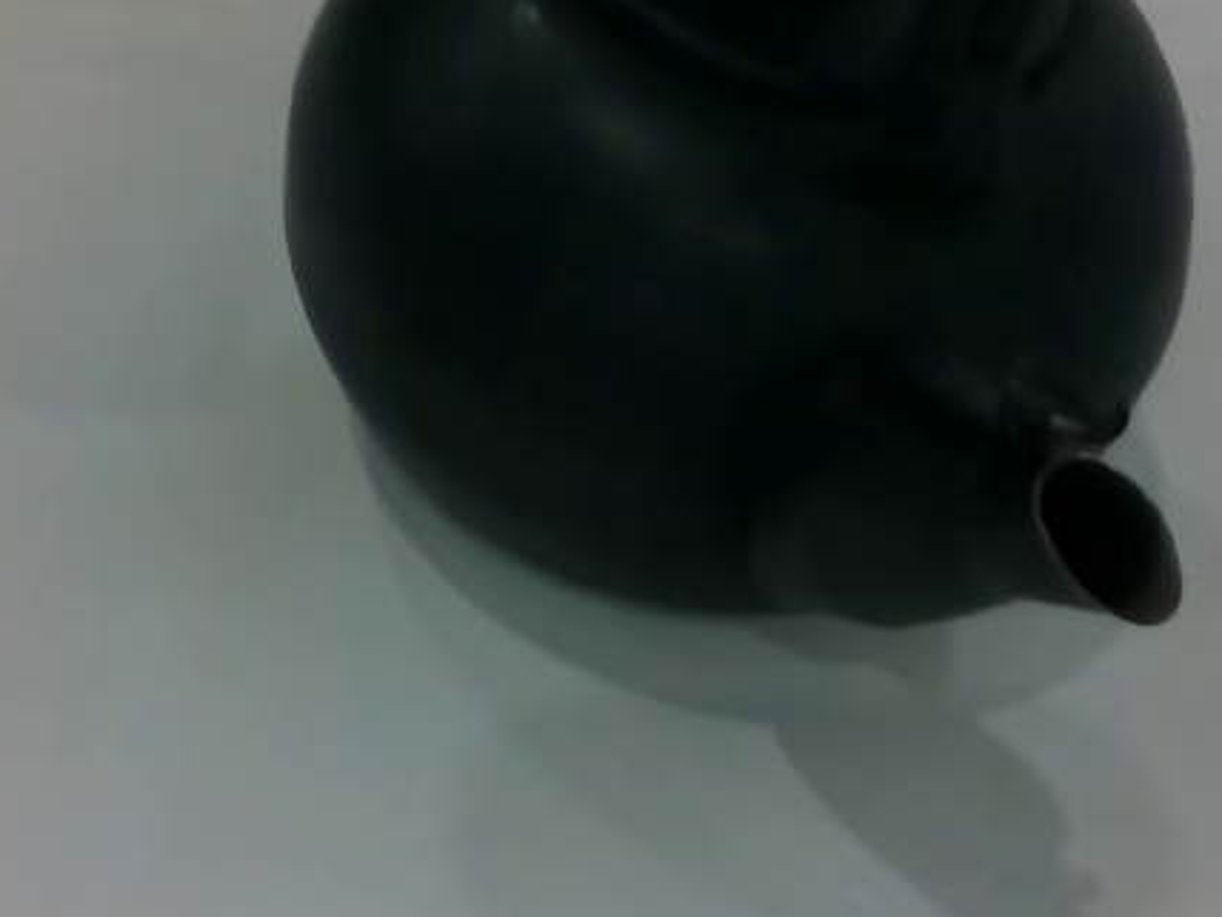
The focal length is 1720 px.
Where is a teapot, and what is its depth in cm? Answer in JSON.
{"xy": [740, 195], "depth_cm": 20.3}
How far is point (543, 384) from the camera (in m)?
0.22
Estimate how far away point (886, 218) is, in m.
0.20
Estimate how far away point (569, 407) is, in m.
0.21
